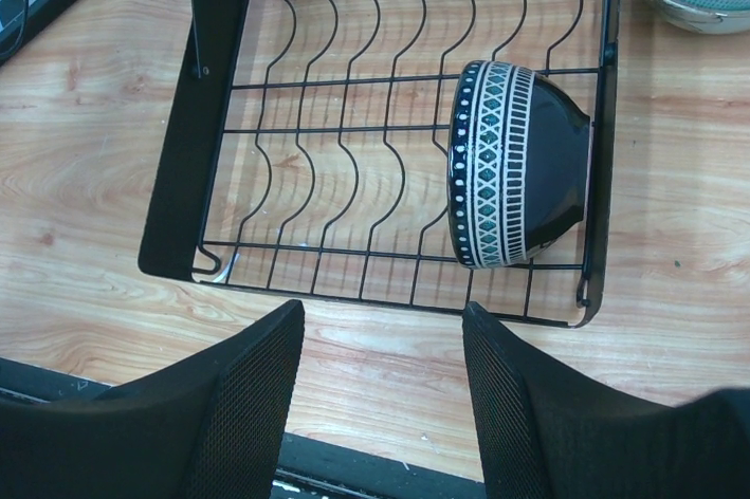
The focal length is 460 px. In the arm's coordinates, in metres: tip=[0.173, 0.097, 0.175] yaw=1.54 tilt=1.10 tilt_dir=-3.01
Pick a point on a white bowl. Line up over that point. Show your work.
White bowl: pixel (701, 23)
Where the gripper would land: (464, 330)
Error right in the picture ≈ 0.151 m
Error up in the picture ≈ 0.177 m
Picture right, in the arm's axes = (cos(yaw), sin(yaw)) = (cos(1.54), sin(1.54)) = (0.031, 1.000)
Picture up, in the arm's axes = (-sin(yaw), cos(yaw)) = (-1.000, 0.031)
Move = error right * picture right + error up * picture up = 0.151 * (0.031, 1.000) + 0.177 * (-1.000, 0.031) = (-0.172, 0.156) m
New position = tip + move = (0.173, 0.097) + (-0.172, 0.156) = (0.001, 0.253) m
Distance to move = sqrt((-0.172)^2 + 0.156^2) = 0.232 m
Lined up before the move (within 0.02 m)? 0.232 >= 0.02, so no
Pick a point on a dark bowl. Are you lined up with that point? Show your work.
Dark bowl: pixel (520, 127)
Where the gripper would land: (464, 330)
Error right in the picture ≈ 0.045 m
Error up in the picture ≈ 0.083 m
Picture right, in the arm's axes = (cos(yaw), sin(yaw)) = (cos(1.54), sin(1.54)) = (0.031, 1.000)
Picture up, in the arm's axes = (-sin(yaw), cos(yaw)) = (-1.000, 0.031)
Move = error right * picture right + error up * picture up = 0.045 * (0.031, 1.000) + 0.083 * (-1.000, 0.031) = (-0.082, 0.048) m
New position = tip + move = (0.173, 0.097) + (-0.082, 0.048) = (0.091, 0.145) m
Distance to move = sqrt((-0.082)^2 + 0.048^2) = 0.095 m
Lined up (within 0.02 m)? 0.095 >= 0.02, so no
